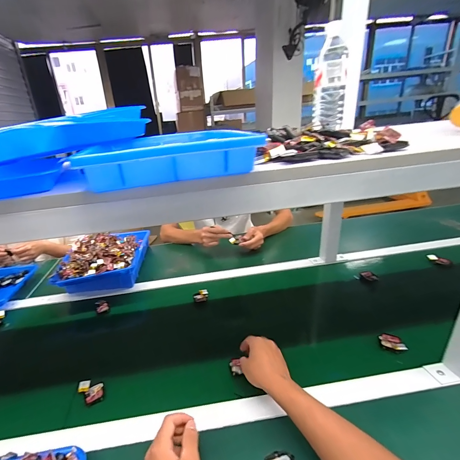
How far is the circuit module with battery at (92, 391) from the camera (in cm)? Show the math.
Endpoints: (77, 392), (104, 392)
Real span ≈ 5.5 cm
Span in the image = 104 - 77 = 27 px
Focal length ≈ 260 px
Distance from the camera = focal length · real span / span in the image = 260 · 5.5 / 27 = 53.0 cm
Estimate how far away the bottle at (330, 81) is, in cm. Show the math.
Endpoints: (337, 20), (327, 129)
Real span ≈ 24.1 cm
Span in the image = √((337 - 327)² + (129 - 20)²) = 109 px
Distance from the camera = focal length · real span / span in the image = 260 · 24.1 / 109 = 57.5 cm
